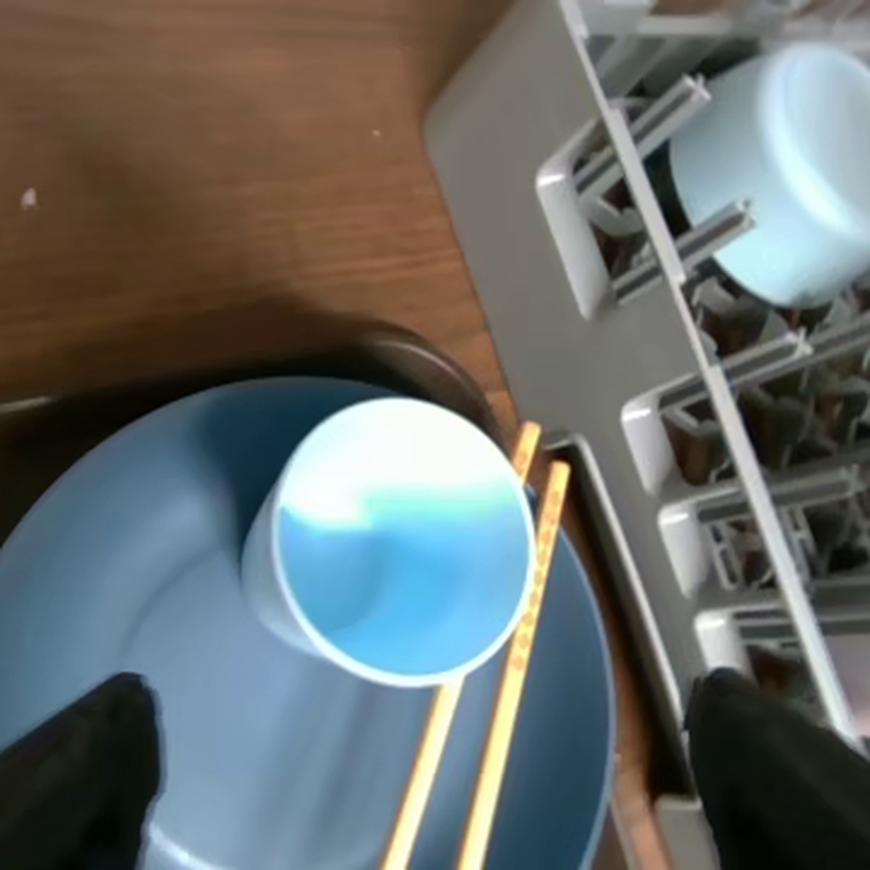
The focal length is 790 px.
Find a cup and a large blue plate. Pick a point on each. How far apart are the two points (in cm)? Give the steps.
Cup: pixel (801, 143), depth ~ 31.1 cm
Large blue plate: pixel (107, 595), depth ~ 24.6 cm
Gap in the image plane ~ 30.1 cm
Depth gap = 31.1 - 24.6 = 6.5 cm
Straight-line distance = sqrt(gap in the image plane**2 + depth gap**2) = sqrt(30.1**2 + 6.5**2) = 30.8 cm
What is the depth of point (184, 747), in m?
0.251
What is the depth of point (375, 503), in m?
0.274
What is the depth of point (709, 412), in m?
0.270
